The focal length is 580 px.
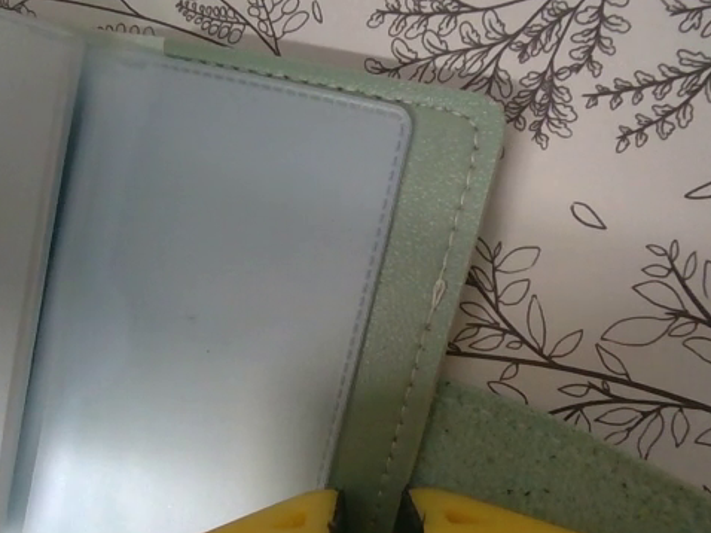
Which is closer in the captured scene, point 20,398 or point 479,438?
point 479,438

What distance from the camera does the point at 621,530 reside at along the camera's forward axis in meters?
0.081

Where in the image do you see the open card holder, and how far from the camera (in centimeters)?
[442, 310], 8.7 centimeters

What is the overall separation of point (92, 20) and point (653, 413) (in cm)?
11.8

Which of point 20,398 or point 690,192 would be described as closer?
point 690,192

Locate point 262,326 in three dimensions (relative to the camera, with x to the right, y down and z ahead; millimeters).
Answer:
(-15, 10, 96)

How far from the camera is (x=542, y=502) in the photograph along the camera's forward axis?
0.277 ft

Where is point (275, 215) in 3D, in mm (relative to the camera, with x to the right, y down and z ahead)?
(-13, -8, 95)

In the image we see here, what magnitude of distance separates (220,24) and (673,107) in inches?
2.92

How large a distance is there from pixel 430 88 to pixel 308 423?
0.056m

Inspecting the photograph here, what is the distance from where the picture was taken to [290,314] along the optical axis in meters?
0.094

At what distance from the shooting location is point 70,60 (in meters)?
0.104

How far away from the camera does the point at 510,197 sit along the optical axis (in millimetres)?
87

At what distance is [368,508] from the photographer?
0.091 metres

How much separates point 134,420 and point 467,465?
0.193 ft

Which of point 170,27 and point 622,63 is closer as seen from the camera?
point 622,63

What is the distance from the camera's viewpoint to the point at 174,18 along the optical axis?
0.106 meters

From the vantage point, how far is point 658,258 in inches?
3.18
